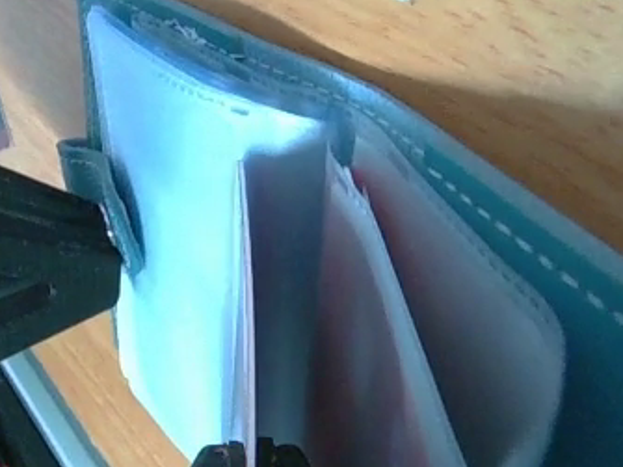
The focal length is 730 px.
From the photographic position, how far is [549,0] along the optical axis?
0.074m

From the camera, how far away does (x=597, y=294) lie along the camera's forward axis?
77mm

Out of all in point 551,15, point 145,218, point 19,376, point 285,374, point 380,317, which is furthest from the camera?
point 19,376

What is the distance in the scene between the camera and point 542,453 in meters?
0.084

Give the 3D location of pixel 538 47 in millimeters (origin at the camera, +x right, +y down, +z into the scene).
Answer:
(23, -19, 77)

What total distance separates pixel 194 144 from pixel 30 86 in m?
0.107

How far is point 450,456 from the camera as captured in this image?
0.284ft

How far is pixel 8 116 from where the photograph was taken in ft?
0.733

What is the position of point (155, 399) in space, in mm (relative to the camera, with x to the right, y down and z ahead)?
(-36, 38, 167)

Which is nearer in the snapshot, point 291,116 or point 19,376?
point 291,116

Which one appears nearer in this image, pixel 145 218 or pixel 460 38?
pixel 460 38

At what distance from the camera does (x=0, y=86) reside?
22.1 centimetres

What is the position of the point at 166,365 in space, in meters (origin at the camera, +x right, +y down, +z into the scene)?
(-0.031, 0.028, 0.155)

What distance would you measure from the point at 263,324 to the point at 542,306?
0.048 m

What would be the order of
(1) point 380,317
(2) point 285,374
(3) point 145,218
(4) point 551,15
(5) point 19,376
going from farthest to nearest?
(5) point 19,376
(3) point 145,218
(2) point 285,374
(1) point 380,317
(4) point 551,15

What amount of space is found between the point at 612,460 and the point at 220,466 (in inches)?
1.67

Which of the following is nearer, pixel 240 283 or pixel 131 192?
pixel 240 283

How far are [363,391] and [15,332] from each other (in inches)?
3.13

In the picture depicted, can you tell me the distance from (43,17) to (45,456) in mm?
215

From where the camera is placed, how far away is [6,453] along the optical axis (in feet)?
1.126

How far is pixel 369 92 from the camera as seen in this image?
95mm

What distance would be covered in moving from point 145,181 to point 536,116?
0.258ft

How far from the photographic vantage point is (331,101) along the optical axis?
0.326ft
